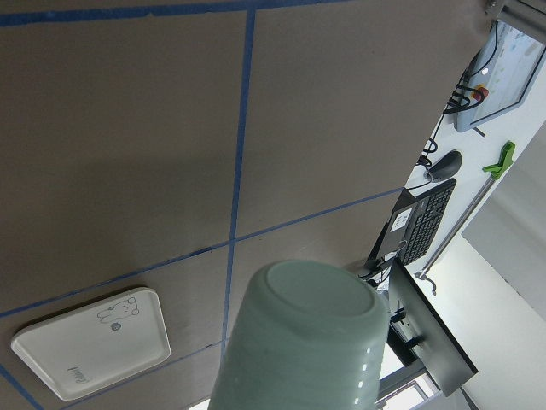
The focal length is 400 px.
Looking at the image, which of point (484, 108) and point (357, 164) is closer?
point (357, 164)

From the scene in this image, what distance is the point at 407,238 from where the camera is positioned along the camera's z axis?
1.293 m

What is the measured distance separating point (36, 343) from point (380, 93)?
2.169 feet

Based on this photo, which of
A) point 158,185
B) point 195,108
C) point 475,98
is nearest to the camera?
point 195,108

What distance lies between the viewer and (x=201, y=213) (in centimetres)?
59.5

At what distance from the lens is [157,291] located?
68.7 cm

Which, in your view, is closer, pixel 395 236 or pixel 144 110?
pixel 144 110

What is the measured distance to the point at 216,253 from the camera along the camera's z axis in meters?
0.688

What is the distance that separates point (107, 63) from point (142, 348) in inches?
23.98

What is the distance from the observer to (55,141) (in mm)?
406

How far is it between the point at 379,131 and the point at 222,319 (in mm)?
526

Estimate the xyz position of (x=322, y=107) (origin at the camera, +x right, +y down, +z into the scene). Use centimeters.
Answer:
(6.9, -13.9, 55.5)

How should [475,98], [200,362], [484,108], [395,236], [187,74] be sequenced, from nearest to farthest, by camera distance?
[187,74]
[475,98]
[484,108]
[200,362]
[395,236]

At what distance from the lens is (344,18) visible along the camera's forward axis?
1.526 feet

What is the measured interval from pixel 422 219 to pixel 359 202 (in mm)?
528

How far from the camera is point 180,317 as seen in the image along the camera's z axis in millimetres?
793

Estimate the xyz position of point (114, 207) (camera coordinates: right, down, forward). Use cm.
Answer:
(-20.2, 0.1, 50.7)

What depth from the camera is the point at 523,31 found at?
53.2 centimetres

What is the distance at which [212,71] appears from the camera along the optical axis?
0.434 metres

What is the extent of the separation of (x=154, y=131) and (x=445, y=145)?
2.617 feet

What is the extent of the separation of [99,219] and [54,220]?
5.2 centimetres

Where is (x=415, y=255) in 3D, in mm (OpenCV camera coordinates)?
(523, 181, 1460)
